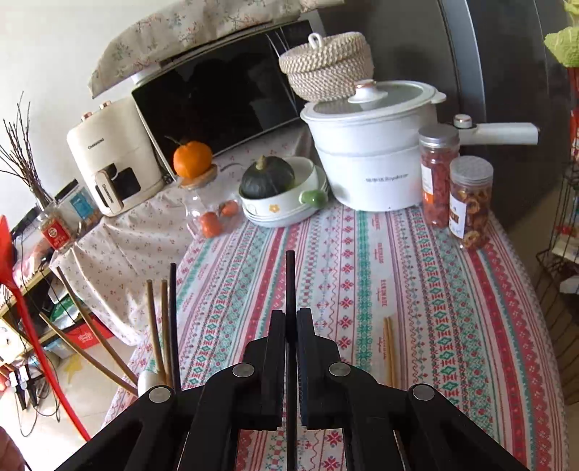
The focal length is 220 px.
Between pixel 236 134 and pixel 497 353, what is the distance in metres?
0.657

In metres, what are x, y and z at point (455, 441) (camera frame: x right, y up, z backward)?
(0.043, -0.051, -0.045)

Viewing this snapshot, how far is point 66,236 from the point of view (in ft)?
1.967

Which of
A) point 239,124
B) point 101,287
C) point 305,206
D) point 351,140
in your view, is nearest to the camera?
point 351,140

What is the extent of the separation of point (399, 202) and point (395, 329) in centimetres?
21.4

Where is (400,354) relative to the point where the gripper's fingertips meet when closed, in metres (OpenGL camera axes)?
(0.119, -0.085, -0.127)

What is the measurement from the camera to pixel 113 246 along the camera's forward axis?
0.661m

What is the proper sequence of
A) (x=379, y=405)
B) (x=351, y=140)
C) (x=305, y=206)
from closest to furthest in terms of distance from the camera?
1. (x=379, y=405)
2. (x=351, y=140)
3. (x=305, y=206)

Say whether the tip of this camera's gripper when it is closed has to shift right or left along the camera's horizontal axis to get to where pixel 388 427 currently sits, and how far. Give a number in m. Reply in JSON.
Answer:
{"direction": "right", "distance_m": 0.023}

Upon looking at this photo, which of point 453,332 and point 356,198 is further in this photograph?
point 356,198

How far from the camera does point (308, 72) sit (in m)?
0.385

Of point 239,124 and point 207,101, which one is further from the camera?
point 239,124

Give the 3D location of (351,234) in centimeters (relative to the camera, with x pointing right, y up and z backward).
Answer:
(10.0, 1.5, -42.9)

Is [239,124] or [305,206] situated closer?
[305,206]

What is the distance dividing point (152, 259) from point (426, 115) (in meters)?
0.776

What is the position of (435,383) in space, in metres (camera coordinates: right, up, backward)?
(0.149, -0.143, -0.216)

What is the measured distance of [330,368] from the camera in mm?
78

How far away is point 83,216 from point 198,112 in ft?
1.544

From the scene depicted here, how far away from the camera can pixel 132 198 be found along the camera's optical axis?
2.071 ft

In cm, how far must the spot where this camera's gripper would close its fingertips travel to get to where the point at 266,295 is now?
26.8

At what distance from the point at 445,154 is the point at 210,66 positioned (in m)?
0.516

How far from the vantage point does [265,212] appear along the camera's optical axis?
0.469 metres

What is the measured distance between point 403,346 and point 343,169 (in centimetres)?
27.7

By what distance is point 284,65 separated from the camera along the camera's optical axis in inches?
15.59

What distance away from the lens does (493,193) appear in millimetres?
511

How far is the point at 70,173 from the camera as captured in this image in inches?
28.06

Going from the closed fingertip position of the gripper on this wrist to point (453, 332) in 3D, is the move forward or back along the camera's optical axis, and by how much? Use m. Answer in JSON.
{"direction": "forward", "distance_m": 0.119}
